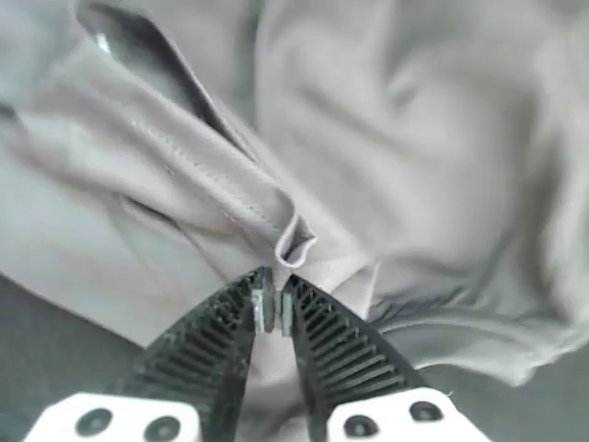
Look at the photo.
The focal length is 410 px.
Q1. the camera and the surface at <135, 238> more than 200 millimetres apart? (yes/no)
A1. no

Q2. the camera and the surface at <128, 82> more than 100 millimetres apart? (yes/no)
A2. yes

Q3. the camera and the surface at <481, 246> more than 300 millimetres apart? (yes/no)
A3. no

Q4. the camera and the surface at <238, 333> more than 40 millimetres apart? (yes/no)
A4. yes

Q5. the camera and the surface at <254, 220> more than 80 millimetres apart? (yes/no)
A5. yes

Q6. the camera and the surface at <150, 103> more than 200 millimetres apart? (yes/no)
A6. no

